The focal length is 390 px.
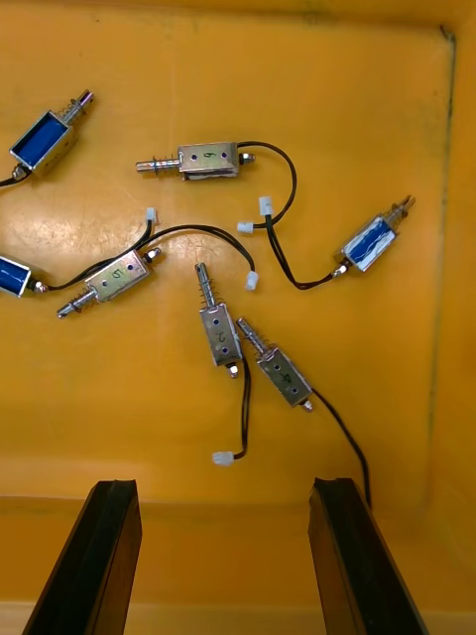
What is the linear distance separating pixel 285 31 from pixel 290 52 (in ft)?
0.04

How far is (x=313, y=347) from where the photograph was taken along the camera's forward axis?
212 millimetres

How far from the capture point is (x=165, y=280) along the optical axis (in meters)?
0.21

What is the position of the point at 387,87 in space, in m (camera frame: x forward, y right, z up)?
(0.210, 0.087, 0.120)

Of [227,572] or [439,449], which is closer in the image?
[227,572]

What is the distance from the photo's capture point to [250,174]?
0.21 meters

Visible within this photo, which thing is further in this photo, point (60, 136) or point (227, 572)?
point (60, 136)

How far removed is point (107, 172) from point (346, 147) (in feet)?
0.42

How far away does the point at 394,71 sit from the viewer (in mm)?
210

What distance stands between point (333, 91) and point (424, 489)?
0.738 feet

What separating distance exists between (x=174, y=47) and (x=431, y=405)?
240 mm

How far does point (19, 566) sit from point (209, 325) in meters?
0.13

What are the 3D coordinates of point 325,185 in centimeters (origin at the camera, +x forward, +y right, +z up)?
(21.0, 5.3, 6.6)

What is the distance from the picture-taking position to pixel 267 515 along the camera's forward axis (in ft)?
0.69

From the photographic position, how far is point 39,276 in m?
0.21

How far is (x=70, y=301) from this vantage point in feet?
0.65

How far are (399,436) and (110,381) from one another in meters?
0.16

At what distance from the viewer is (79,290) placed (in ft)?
0.68

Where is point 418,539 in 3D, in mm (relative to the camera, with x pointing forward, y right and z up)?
(193, 96, -116)

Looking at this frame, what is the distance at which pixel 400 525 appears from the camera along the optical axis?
20.3 cm
